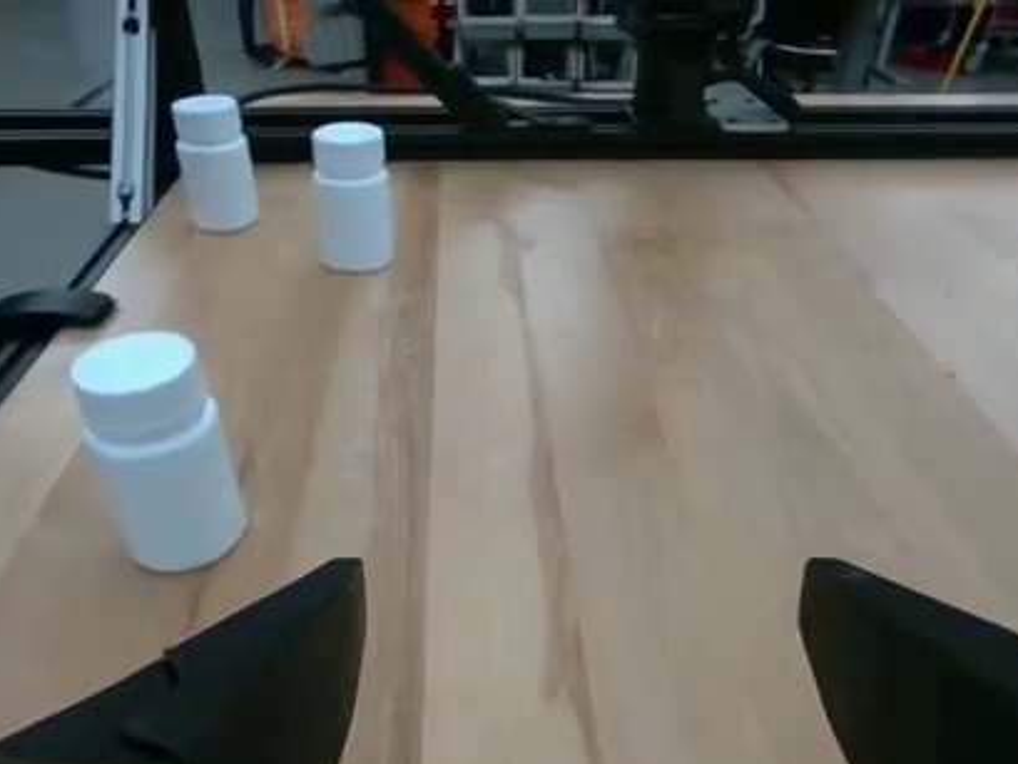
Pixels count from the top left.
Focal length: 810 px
Input: If the image were mistakenly rotated a full 360 degrees, which side of centre would the bottle at x=145, y=406 land on, left or right?
Output: Left.
Input: To close the gap between the cap at x=344, y=145 and the bottle at x=145, y=406 by moving only the bottle at x=145, y=406, which way should the arm slide it in the image, right or left?
Output: Right.
Input: If this photo were turned upside down, which would then appear higher in it: the bottle at x=145, y=406 or the cap at x=344, y=145?
Output: The bottle.
Input: A list sorted from nearest to farthest from the camera puts the cap at x=344, y=145 before the bottle at x=145, y=406. Is that order correct or wrong?
Output: Wrong.
